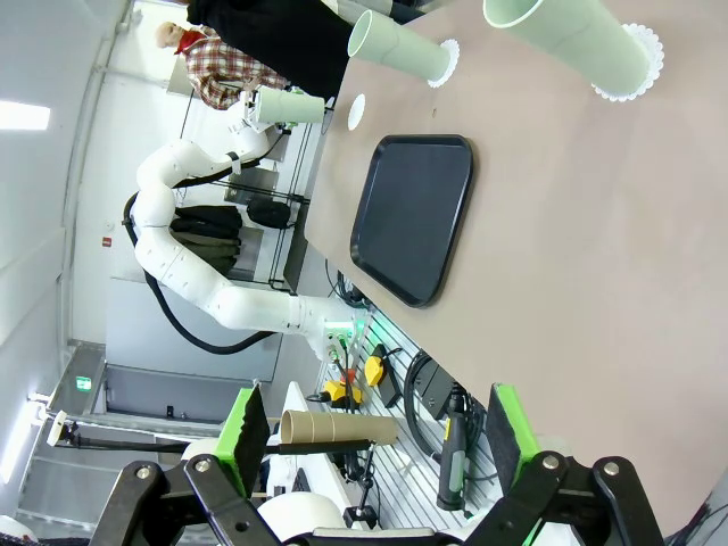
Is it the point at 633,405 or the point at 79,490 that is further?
the point at 79,490

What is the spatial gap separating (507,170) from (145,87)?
13.948 feet

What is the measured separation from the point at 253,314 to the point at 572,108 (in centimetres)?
83.6

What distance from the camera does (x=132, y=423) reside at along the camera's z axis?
3509mm

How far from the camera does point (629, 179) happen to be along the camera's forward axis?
320 millimetres

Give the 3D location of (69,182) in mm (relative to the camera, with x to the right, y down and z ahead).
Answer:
(-2863, -1004, 3206)

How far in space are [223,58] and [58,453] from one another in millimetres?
3249

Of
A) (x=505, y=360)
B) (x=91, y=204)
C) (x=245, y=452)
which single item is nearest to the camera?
(x=245, y=452)

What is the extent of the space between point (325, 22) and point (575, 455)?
192.5 centimetres

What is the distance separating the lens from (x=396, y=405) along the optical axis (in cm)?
90.2

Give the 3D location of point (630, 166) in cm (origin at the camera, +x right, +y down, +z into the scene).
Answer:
(25.0, -11.1, 31.8)

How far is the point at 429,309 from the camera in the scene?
594 millimetres

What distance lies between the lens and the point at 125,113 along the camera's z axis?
345.3 centimetres

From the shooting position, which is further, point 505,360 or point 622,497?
point 505,360

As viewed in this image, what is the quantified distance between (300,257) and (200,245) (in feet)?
3.547

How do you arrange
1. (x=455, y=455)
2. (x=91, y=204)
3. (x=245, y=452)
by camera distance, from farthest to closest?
1. (x=91, y=204)
2. (x=455, y=455)
3. (x=245, y=452)

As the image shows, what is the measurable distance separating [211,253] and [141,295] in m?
0.915

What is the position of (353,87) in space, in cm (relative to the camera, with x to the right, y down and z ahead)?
(-2.9, -53.7, 102.8)

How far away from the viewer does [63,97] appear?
2.517 metres

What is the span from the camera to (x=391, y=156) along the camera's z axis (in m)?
0.765

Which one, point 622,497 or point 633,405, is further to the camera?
point 633,405

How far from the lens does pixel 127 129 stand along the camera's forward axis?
3.530 meters

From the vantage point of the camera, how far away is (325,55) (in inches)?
67.60
